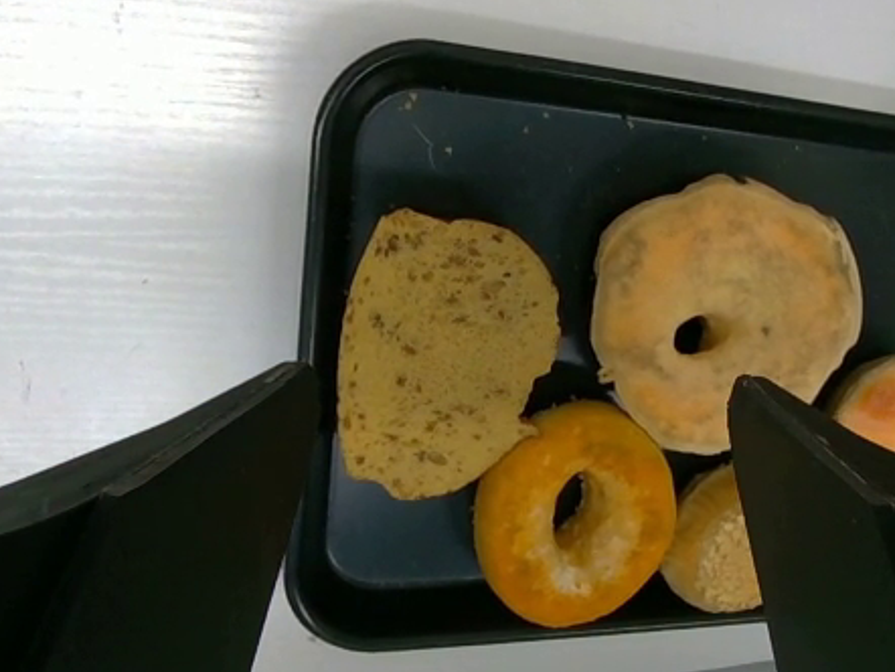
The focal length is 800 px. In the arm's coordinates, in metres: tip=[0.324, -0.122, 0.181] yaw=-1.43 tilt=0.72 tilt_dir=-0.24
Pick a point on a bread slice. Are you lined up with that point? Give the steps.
Bread slice: at (450, 339)
Where the gripper would land, going straight down: (409, 256)
Gap right in the picture ≈ 0.015 m
Gap up in the picture ≈ -0.031 m
Picture right, in the arm's axes = (cos(yaw), sin(yaw)) = (cos(-1.43), sin(-1.43)) = (0.140, -0.990)
Picture up, in the arm's axes = (-sin(yaw), cos(yaw)) = (0.990, 0.140)
Move = gap right × picture right + gap up × picture up = 0.015 × (0.140, -0.990) + (-0.031) × (0.990, 0.140) = (-0.029, -0.019) m
Goal = tip + move = (0.324, -0.122) + (-0.029, -0.019) = (0.295, -0.141) m
Distance to move = √((-0.029)² + (-0.019)²) = 0.035 m
Lined up (within 0.02 m)? 0.035 ≥ 0.02, so no
